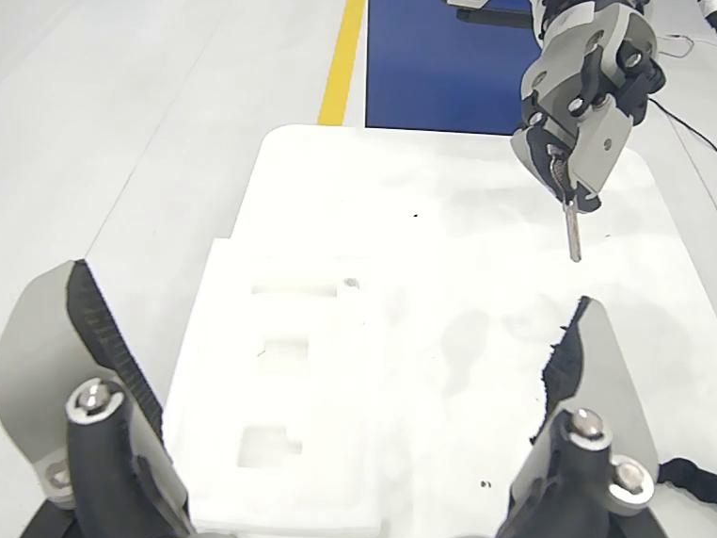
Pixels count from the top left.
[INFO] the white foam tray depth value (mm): 417
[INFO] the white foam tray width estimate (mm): 197
